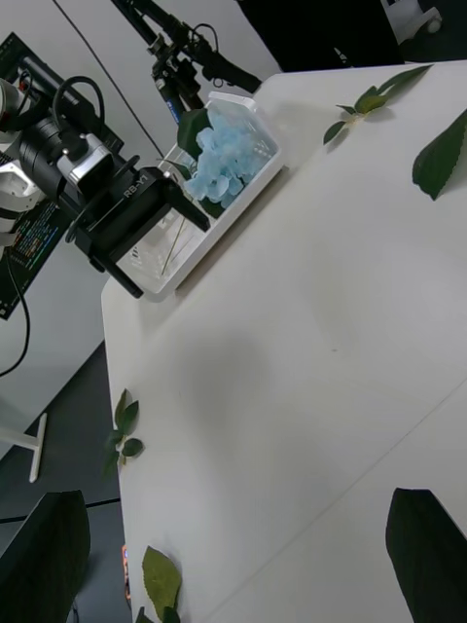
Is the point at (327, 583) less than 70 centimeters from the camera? Yep
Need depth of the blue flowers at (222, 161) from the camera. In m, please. 0.636 meters
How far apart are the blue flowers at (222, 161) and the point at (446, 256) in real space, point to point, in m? 0.406 meters
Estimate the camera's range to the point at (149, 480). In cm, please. 50.7 centimeters
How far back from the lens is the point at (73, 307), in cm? 264.1 centimeters
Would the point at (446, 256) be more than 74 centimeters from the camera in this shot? Nope
